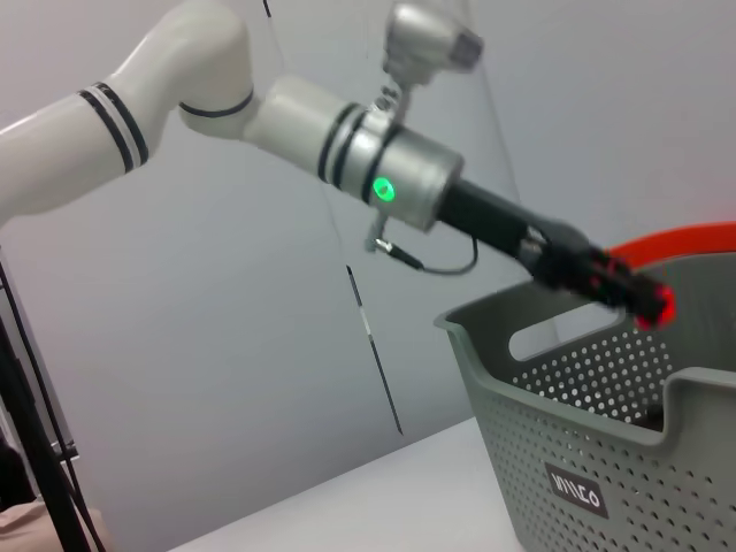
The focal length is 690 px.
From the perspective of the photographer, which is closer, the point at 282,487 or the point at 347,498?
the point at 347,498

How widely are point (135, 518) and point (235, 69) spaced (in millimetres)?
692

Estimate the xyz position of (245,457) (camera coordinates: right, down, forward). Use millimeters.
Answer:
(-176, 243, 949)

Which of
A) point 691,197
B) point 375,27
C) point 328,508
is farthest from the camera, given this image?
point 375,27

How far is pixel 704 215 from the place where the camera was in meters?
0.64

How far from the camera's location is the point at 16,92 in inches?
34.44

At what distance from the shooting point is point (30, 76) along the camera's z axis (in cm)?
87.5

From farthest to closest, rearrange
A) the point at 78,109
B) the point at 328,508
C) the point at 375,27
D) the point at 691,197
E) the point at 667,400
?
1. the point at 375,27
2. the point at 328,508
3. the point at 691,197
4. the point at 78,109
5. the point at 667,400

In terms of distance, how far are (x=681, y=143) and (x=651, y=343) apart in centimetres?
18.7

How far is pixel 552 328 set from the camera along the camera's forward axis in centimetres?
96.6

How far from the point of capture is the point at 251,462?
950 mm

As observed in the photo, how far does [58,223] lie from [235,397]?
318mm

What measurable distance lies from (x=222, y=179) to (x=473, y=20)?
0.39 metres

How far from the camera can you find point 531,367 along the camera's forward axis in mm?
599

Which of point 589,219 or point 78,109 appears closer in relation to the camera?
point 78,109

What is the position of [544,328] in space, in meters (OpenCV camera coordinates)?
(0.235, 0.070, 0.969)

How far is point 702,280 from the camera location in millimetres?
593

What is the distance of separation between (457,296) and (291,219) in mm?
251

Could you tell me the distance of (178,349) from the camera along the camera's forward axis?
3.040 ft

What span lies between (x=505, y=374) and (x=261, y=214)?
0.46m

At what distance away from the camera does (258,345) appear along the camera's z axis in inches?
36.97

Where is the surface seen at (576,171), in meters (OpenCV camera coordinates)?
(0.231, -0.122, 0.802)
